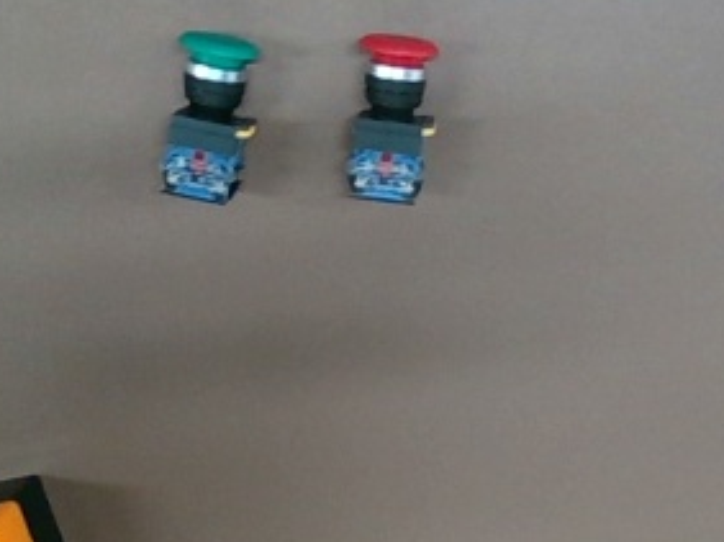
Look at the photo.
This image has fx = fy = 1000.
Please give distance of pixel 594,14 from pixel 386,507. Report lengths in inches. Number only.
11.6
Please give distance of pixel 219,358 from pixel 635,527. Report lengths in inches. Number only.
10.2
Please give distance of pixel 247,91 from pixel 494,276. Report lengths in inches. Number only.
6.3
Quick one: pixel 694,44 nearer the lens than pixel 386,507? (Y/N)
Y
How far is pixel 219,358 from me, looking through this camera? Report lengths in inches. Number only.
21.8
